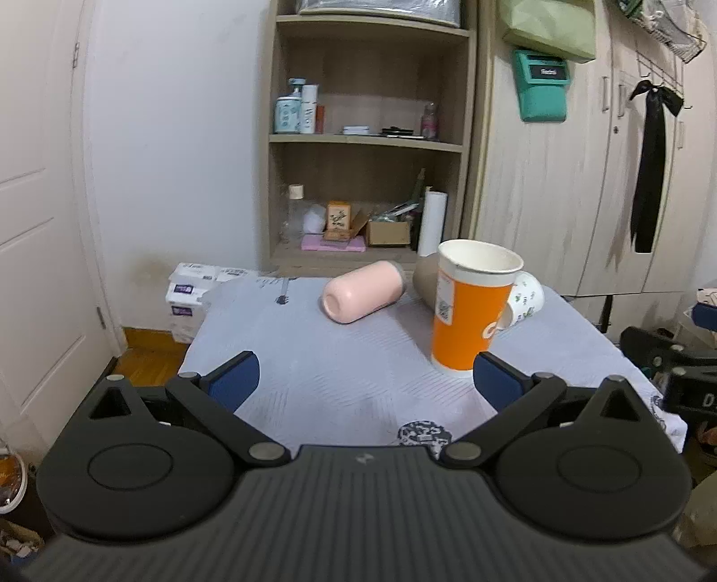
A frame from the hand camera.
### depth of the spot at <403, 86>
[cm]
90.9 cm

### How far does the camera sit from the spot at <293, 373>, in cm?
33.5 cm

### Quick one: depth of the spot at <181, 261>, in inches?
46.5 in

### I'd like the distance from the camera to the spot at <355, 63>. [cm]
86.9 cm

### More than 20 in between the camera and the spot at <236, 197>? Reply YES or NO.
YES

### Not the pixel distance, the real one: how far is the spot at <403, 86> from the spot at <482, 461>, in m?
1.066 m

